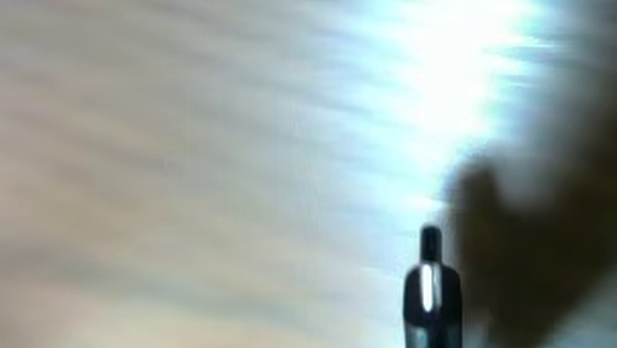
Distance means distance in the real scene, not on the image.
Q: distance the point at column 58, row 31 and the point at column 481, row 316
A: 69 millimetres
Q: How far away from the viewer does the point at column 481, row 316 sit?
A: 88 millimetres
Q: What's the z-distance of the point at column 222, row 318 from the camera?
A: 125 millimetres
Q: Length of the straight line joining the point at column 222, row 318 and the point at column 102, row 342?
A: 51 millimetres
